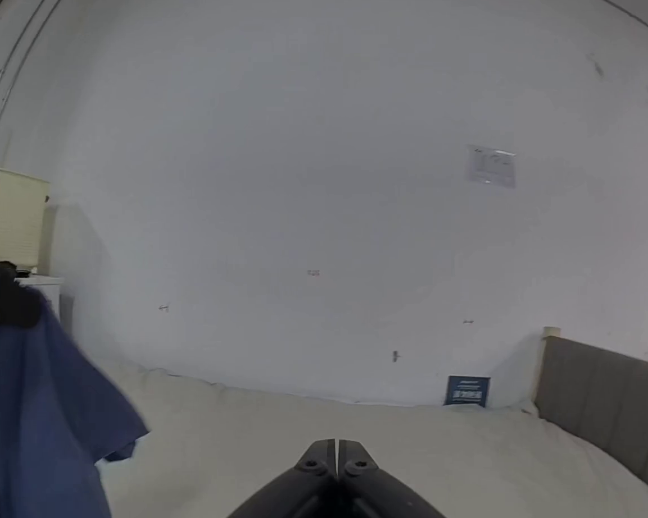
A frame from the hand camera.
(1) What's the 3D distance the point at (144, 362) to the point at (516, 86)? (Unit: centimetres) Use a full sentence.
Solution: The segment joining the point at (144, 362) and the point at (516, 86) has a length of 213 centimetres.
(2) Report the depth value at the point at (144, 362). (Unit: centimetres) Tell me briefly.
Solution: The point at (144, 362) sits 125 centimetres from the camera.
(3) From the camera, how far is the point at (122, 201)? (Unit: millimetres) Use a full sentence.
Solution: The camera sees the point at (122, 201) at a depth of 1353 millimetres.
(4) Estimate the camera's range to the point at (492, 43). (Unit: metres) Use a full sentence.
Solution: Measured from the camera, the point at (492, 43) is 1.22 metres away.
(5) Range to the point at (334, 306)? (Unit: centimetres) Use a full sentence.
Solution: Measured from the camera, the point at (334, 306) is 118 centimetres away.
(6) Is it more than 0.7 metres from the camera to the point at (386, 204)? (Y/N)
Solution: Y
